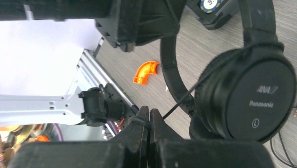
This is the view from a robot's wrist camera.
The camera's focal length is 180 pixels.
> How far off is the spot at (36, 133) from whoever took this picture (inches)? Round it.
About 32 in from the camera.
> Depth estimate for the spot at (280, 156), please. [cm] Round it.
Depth: 28 cm.
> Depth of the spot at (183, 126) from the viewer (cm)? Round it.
Depth: 40 cm.
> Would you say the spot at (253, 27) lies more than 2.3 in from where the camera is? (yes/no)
Yes
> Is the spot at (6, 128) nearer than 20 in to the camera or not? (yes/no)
No
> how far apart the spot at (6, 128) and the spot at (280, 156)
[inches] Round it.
The distance is about 38 in.
